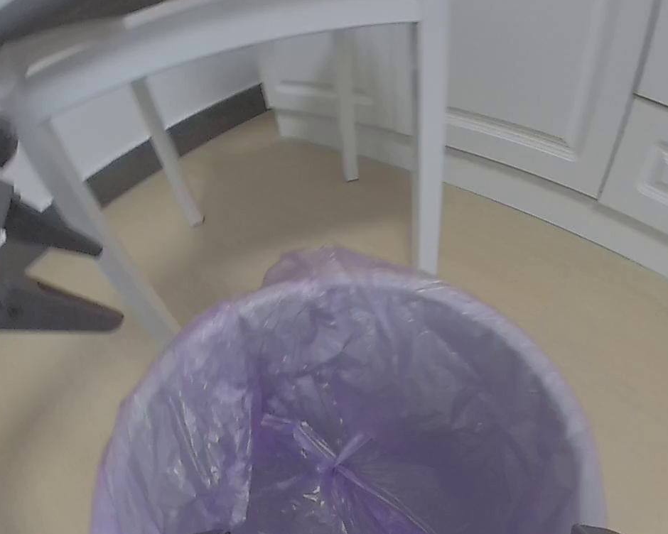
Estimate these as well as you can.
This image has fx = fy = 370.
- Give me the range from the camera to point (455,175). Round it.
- 70 cm
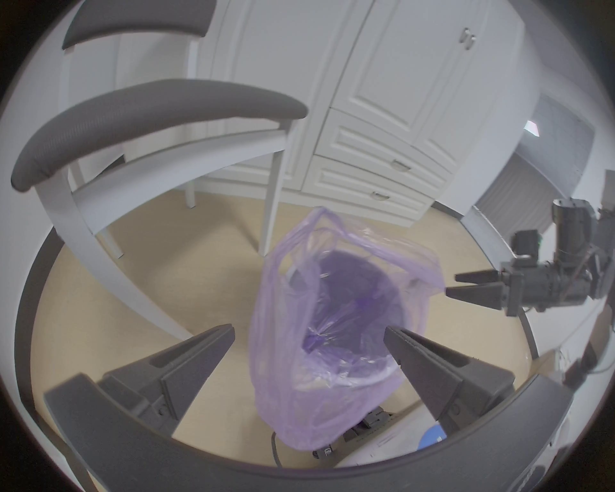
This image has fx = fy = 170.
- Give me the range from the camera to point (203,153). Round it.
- 16 cm
